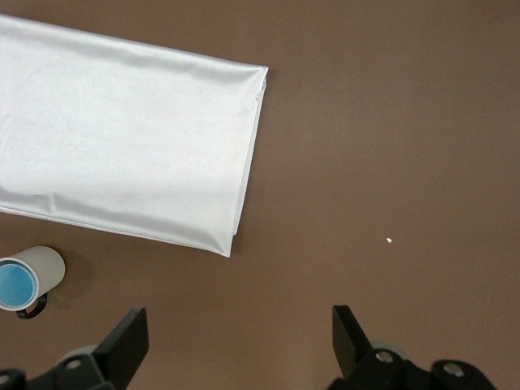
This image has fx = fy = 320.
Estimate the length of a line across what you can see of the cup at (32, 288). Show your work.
Actual span ≈ 13.3 cm
Edges: (32, 248), (32, 317)
Apparent span = 317 − 248 = 69 px
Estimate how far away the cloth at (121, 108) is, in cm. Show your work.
Actual span ≈ 34.6 cm
Edges: (98, 228), (135, 42)
Apparent span = √((135 − 98)² + (228 − 42)²) = 190 px
Depth = focal length × actual span ÷ apparent span = 320 × 34.6 ÷ 190 = 58.3 cm
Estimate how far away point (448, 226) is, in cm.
59.1
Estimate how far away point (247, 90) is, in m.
0.561
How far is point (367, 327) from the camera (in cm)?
61.7
